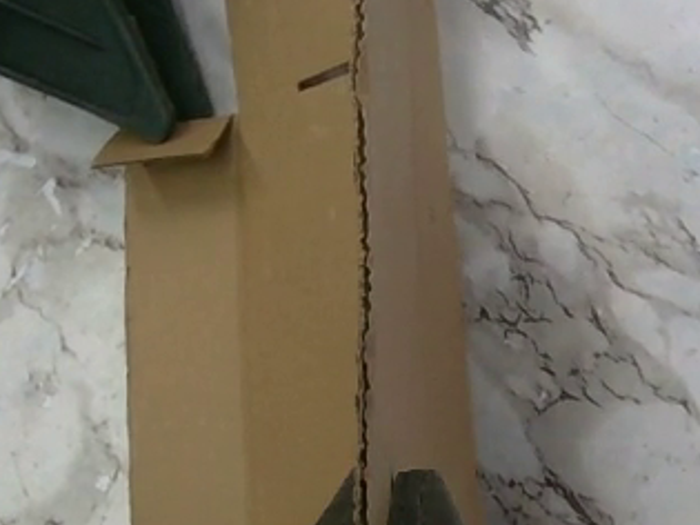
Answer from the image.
| the spot at pixel (225, 41) camera depth | 0.390 metres. |
| viewer distance to the spot at pixel (205, 330) | 0.337 metres. |
| the spot at pixel (585, 85) distance from lens | 0.330 metres. |
| camera depth of the spot at pixel (205, 454) | 0.321 metres. |
| farther target (the spot at pixel (203, 523), the spot at pixel (436, 3)) | The spot at pixel (436, 3). |
| the spot at pixel (490, 261) z distance from camera | 0.317 metres. |
| point-to-point distance the spot at pixel (225, 41)–the spot at pixel (205, 454) | 0.177 metres. |
| measured distance the spot at pixel (203, 523) to the spot at pixel (490, 261) | 0.140 metres. |
